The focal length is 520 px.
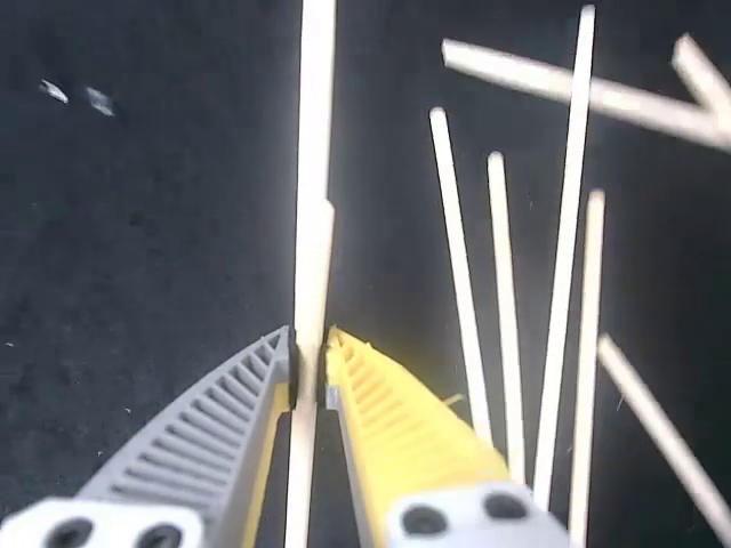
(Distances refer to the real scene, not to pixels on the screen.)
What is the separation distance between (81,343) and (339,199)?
0.12m

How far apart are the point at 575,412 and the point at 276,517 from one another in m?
0.12

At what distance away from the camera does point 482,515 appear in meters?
0.07

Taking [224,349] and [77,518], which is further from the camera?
[224,349]

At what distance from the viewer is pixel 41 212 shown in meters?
0.20

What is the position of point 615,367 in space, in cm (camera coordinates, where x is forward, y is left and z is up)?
(19.5, -9.8, -3.7)

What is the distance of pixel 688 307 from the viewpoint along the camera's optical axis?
191 mm

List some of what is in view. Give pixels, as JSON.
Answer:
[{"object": "held chopstick", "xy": [311, 275]}]

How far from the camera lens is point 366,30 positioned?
187 millimetres

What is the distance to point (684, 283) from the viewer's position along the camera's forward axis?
0.625ft

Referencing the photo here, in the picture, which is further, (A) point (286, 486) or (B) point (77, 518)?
(A) point (286, 486)

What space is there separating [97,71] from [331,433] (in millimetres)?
163

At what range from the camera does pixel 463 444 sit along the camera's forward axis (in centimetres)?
9.0

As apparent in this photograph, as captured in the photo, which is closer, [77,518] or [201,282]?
[77,518]

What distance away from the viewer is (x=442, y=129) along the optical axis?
189 mm

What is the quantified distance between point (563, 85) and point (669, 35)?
4.0 centimetres

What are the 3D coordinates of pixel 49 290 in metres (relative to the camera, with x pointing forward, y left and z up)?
(0.206, 0.119, -0.009)

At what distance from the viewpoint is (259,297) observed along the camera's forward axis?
0.20m
